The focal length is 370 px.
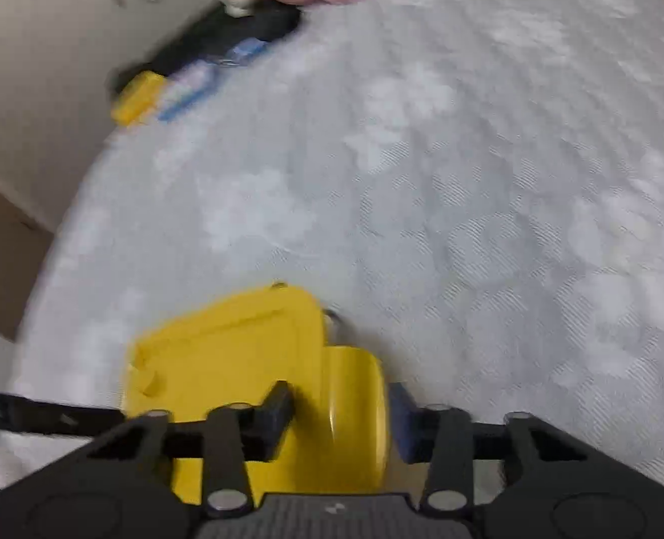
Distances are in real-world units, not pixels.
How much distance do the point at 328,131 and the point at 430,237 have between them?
0.22 m

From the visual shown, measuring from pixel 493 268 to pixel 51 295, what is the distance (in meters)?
0.77

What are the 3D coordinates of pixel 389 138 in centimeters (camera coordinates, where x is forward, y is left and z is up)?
(38.5, -6.1, 14.3)

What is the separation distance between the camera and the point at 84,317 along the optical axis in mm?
481

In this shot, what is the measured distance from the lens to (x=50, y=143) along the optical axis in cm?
152.2

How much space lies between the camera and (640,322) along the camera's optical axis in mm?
187

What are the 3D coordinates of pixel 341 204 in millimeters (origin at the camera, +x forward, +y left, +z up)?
(360, -9, 63)

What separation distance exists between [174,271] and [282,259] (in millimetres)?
160

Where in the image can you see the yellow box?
(255, 367)

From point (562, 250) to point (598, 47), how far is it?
1.175 ft

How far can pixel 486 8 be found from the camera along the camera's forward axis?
48.6 centimetres

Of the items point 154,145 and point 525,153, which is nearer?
point 525,153

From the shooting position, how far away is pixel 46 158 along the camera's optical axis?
5.279ft

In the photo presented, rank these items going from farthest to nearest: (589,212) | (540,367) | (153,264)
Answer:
1. (153,264)
2. (589,212)
3. (540,367)

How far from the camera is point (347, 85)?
487mm

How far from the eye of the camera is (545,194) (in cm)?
27.0

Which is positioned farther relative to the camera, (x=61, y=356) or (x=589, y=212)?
(x=61, y=356)

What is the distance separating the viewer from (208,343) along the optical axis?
18.7 centimetres
